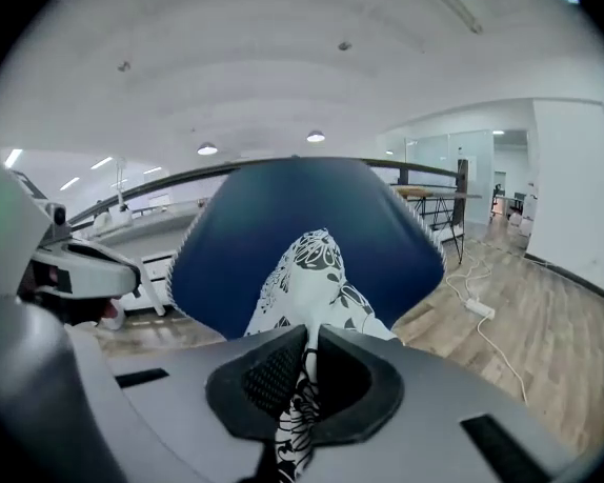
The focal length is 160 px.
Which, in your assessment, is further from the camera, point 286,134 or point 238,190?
point 286,134

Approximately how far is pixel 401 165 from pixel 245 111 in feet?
15.765

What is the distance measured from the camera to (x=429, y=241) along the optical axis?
8.82 inches

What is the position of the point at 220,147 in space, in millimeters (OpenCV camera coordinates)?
(-3112, -3563, 5239)

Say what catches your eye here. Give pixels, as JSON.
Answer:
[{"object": "cushion", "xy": [299, 402]}]

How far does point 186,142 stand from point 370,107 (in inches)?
233.66

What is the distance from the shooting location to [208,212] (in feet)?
0.810

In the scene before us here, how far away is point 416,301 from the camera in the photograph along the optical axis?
0.258 m

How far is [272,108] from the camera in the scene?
13.264 ft

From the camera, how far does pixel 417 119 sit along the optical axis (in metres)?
2.348

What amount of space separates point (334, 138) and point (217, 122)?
417.9 centimetres

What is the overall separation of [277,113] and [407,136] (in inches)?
163.05

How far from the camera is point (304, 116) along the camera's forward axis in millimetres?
4620

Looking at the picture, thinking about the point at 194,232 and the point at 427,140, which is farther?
the point at 427,140

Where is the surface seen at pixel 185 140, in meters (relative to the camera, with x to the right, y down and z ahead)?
(-4.010, -3.484, 4.295)

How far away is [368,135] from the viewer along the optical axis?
12.605ft

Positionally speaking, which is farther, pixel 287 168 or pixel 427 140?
pixel 427 140

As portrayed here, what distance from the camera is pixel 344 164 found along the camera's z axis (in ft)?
0.817
